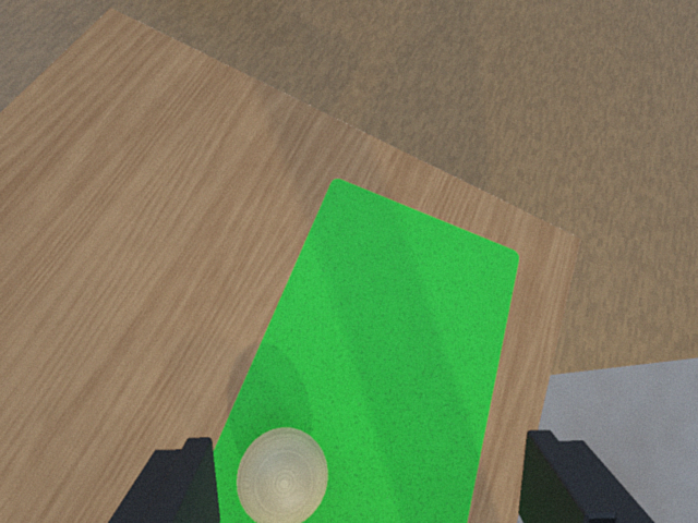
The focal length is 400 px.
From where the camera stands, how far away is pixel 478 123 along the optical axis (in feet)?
4.709

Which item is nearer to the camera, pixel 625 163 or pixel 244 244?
pixel 244 244

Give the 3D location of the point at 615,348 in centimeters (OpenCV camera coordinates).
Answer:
(81.1, 26.4, 123.0)

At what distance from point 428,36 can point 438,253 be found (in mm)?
1413

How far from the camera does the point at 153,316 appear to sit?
13.99 inches

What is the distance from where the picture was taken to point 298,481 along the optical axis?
0.899ft

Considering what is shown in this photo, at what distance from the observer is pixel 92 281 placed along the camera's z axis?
14.02 inches

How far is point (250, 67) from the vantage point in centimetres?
134.2

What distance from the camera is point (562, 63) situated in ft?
5.318

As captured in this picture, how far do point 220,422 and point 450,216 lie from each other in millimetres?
306

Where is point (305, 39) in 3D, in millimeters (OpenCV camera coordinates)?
(-152, -782, 1425)

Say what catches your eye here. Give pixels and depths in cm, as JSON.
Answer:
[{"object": "ball", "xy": [281, 476], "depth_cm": 27.2}]

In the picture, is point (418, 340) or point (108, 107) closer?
point (418, 340)

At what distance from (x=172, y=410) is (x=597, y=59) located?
79.38 inches

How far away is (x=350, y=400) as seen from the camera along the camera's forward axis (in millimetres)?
361

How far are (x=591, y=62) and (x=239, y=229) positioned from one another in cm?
184.7

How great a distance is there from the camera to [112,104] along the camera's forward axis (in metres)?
0.418

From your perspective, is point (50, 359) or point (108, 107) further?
point (108, 107)
